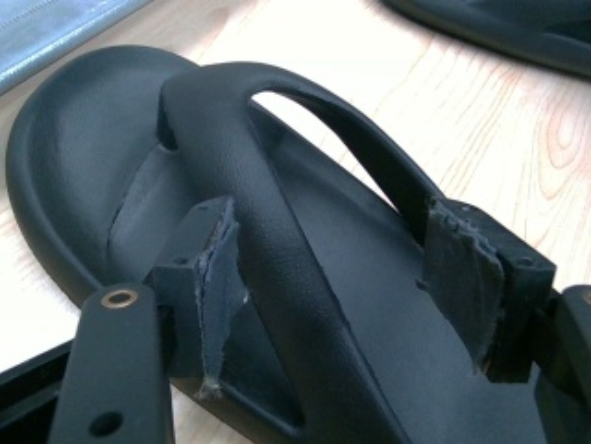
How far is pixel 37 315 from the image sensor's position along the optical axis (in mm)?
144

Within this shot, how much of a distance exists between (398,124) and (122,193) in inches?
6.22

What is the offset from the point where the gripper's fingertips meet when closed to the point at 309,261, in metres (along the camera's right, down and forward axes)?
(-0.005, 0.010, 0.009)

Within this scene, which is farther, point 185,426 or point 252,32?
point 252,32

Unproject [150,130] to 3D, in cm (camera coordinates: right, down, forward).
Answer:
(-6.3, -4.0, 17.4)

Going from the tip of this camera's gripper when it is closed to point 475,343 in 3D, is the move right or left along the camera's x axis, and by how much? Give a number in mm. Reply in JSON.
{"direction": "right", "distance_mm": 28}

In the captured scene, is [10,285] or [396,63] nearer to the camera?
[10,285]

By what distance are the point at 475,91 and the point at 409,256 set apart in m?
0.163

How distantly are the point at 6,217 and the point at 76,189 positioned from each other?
3.1cm

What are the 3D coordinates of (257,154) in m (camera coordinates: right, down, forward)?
(-0.012, -0.021, 0.125)

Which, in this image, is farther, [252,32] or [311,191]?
[252,32]

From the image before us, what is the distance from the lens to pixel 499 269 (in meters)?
0.075

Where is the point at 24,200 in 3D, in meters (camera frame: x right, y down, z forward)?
(-0.100, -0.008, 0.146)

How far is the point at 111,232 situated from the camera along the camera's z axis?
0.488 feet

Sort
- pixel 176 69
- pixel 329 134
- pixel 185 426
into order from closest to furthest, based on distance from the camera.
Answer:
pixel 185 426
pixel 176 69
pixel 329 134

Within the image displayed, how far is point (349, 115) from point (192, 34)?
4.96 inches

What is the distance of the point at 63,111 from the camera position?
16.6 centimetres

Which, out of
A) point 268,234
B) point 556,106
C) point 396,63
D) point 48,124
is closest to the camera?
point 268,234

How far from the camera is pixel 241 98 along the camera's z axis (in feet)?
0.443

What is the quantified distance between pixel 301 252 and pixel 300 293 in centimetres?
1.2

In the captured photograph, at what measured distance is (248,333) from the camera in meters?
0.122

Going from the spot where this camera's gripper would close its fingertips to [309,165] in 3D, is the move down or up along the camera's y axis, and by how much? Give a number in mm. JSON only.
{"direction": "up", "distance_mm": 27}

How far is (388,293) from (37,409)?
125mm

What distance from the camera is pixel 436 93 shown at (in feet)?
0.850

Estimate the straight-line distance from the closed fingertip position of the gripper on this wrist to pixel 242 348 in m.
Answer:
0.045

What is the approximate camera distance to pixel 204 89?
137 millimetres

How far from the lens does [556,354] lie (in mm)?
68
